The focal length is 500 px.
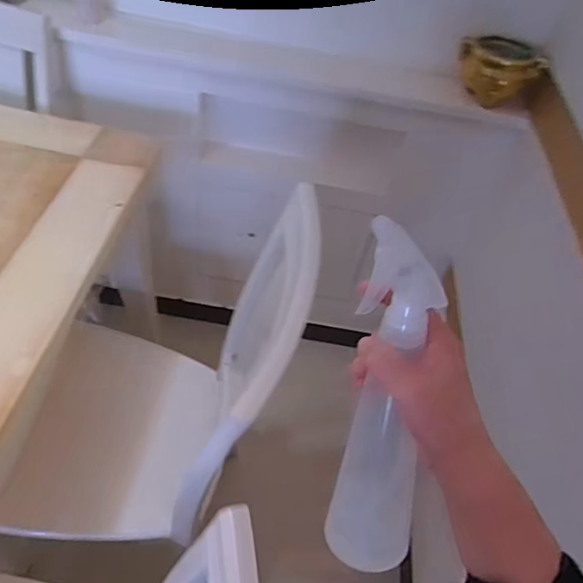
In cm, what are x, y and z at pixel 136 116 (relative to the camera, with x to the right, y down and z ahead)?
(-37.9, -42.8, 123.7)

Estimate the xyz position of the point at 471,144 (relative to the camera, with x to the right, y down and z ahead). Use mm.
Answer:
(477, -390, 1338)

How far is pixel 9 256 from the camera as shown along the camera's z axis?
80.8 centimetres

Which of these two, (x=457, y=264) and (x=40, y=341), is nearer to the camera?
(x=40, y=341)

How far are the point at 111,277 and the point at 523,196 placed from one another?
1.076m

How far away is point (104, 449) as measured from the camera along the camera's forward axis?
0.979 metres

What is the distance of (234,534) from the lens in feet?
1.384

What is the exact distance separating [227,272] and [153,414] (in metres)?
0.617

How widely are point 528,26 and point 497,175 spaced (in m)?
0.342

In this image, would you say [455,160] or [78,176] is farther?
[455,160]

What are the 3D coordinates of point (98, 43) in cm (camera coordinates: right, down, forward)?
(-44.0, -56.6, 115.2)

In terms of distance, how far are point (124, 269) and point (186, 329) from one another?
27.9 centimetres

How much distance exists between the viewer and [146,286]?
1415 mm

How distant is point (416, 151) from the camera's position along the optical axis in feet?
4.710

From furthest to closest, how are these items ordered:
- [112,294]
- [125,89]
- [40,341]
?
[112,294] > [125,89] > [40,341]

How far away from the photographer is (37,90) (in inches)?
44.63

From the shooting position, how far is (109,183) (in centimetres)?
96.4

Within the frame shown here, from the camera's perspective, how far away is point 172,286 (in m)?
1.466

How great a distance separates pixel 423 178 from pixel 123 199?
2.887ft

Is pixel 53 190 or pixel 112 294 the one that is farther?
pixel 112 294

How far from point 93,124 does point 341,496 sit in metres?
1.137

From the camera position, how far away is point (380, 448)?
0.374 metres

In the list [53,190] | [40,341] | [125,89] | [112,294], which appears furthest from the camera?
[112,294]
